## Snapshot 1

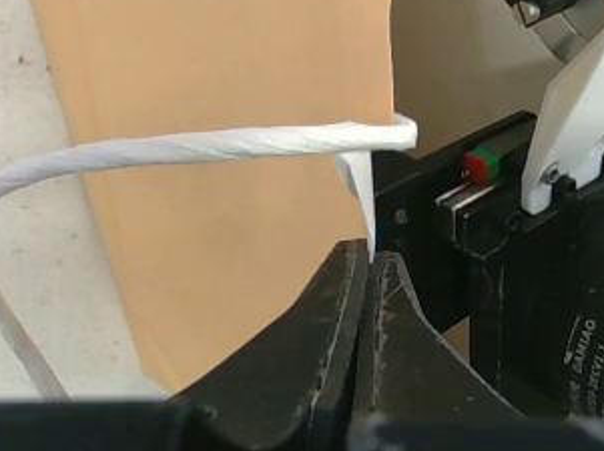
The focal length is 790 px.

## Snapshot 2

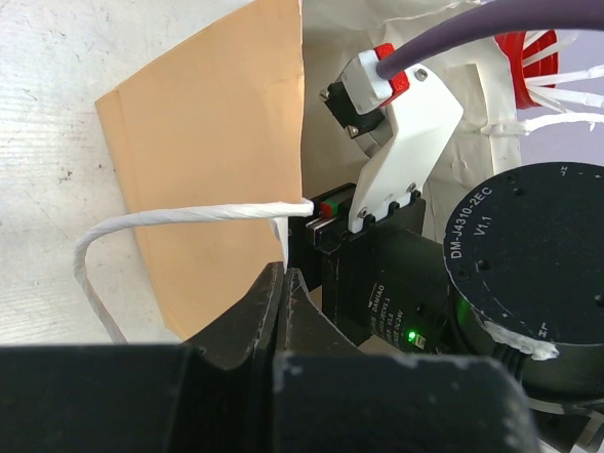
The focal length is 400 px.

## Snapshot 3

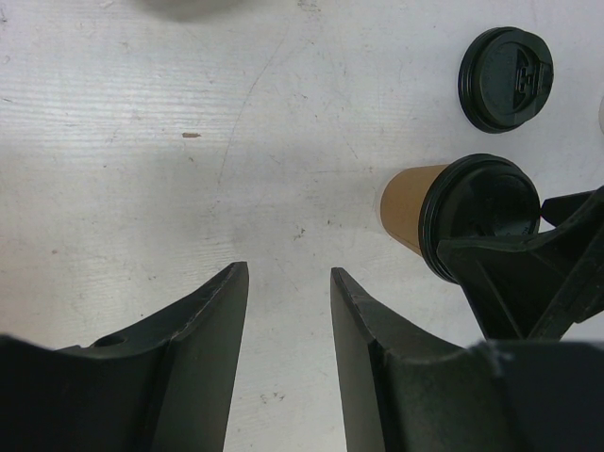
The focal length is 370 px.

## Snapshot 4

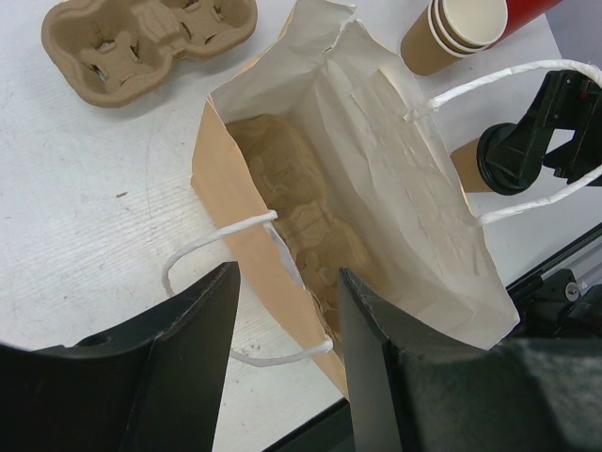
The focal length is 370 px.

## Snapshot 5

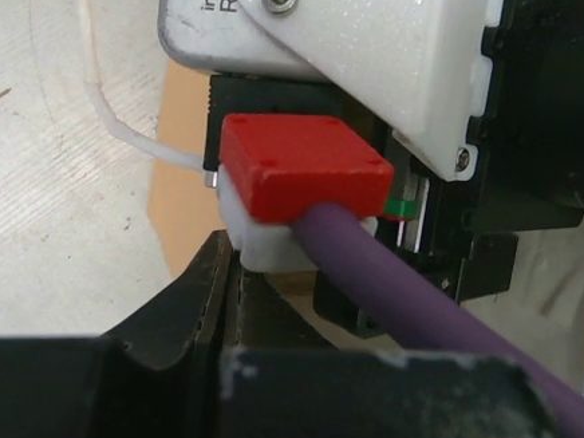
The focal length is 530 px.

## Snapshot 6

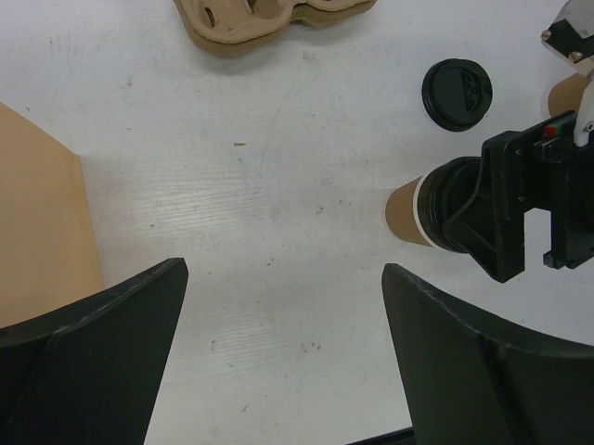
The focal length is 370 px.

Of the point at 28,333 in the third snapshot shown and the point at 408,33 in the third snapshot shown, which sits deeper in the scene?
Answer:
That would be the point at 408,33 in the third snapshot shown.
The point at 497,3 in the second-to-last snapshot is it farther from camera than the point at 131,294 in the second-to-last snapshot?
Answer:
no
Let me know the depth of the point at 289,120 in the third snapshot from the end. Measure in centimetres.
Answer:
I'd estimate 34.6 centimeters.
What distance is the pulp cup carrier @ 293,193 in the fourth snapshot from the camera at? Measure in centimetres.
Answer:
Its depth is about 35.4 centimeters.
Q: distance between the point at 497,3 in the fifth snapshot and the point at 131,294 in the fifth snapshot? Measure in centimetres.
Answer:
Approximately 34.0 centimeters.
